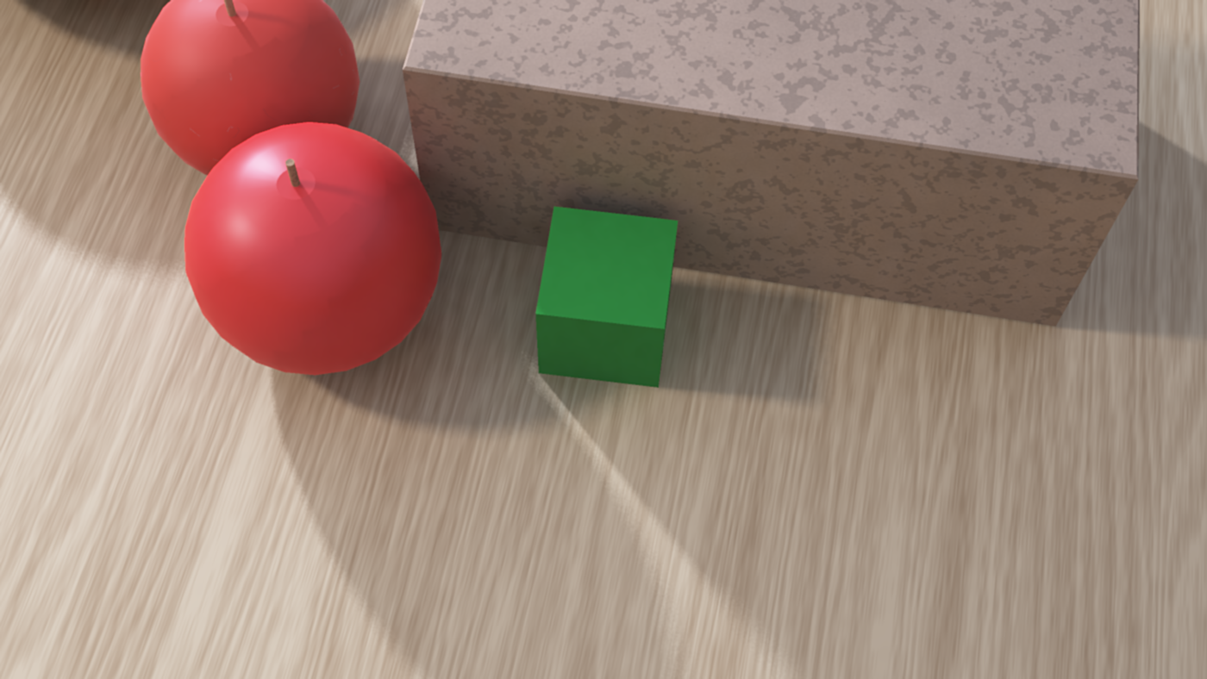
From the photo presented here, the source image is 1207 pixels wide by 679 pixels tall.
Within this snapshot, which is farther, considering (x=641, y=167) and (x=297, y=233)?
(x=641, y=167)

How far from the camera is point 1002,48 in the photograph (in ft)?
1.434

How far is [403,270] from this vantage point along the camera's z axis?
0.437 meters

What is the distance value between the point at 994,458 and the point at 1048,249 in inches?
2.60

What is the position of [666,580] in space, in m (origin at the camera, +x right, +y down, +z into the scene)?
(0.018, 0.070, 0.447)

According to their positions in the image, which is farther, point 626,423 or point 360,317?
point 626,423

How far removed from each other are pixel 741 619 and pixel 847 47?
16.7 centimetres

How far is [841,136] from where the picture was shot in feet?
1.388

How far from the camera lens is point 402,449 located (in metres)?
0.466

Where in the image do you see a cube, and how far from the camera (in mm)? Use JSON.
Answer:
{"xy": [605, 296], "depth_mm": 449}

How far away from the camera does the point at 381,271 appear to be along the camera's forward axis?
43.1cm

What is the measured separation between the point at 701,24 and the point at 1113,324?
16.8 cm

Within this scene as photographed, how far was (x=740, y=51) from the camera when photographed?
435mm

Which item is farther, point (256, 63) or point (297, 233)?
point (256, 63)

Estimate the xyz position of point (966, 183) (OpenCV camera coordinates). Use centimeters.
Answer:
(10.2, -4.4, 43.2)

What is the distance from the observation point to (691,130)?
0.433 meters

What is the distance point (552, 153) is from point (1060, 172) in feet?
0.476

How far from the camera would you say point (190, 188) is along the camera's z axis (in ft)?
1.676
